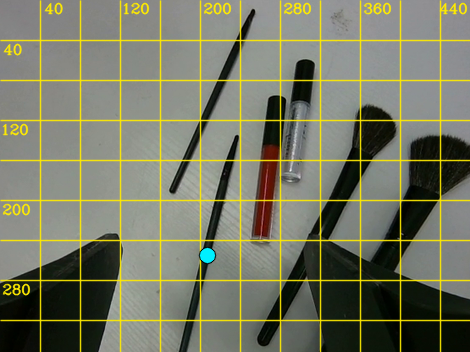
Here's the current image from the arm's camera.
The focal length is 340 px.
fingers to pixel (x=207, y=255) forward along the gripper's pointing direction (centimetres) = 3.3
